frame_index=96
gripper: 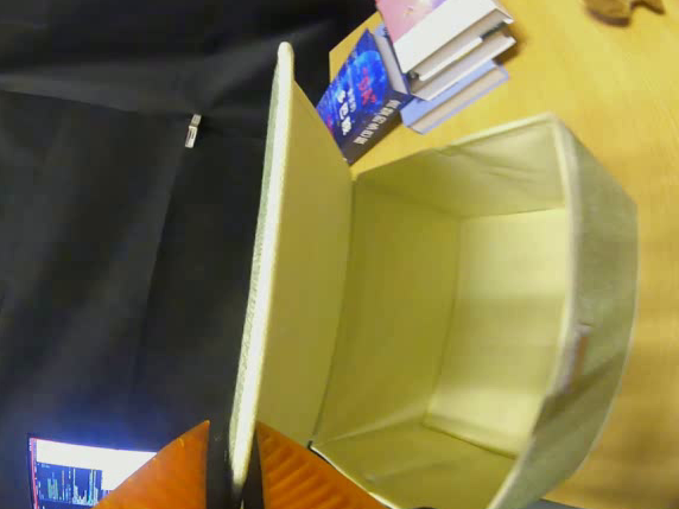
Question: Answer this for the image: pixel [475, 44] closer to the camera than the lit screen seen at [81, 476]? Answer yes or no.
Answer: yes

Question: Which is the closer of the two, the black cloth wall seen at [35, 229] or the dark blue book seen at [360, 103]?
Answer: the dark blue book

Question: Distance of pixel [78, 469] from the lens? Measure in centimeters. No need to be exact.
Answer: approximately 64 centimeters

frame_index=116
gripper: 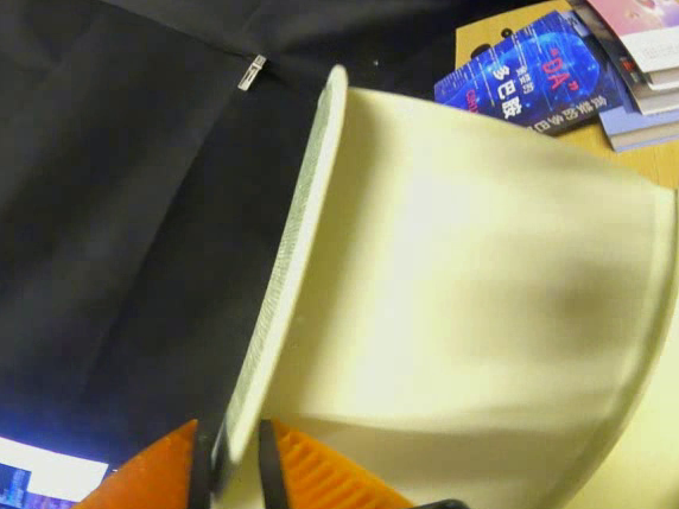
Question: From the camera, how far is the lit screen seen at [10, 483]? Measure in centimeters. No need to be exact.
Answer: approximately 40 centimeters

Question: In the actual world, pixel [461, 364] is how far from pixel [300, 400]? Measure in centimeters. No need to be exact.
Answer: approximately 7 centimeters

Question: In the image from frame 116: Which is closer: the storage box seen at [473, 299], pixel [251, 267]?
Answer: the storage box seen at [473, 299]

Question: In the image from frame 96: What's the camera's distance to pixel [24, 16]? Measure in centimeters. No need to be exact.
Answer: approximately 49 centimeters

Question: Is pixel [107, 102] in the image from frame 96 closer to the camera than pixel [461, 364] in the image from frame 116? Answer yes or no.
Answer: no

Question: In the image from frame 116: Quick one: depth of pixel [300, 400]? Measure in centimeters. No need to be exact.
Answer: approximately 14 centimeters

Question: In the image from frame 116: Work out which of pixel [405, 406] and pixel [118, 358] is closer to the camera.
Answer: pixel [405, 406]

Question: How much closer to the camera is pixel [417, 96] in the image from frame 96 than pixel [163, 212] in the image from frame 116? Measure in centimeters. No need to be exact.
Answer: 17 centimeters

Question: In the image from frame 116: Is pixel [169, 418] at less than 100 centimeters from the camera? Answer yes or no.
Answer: yes

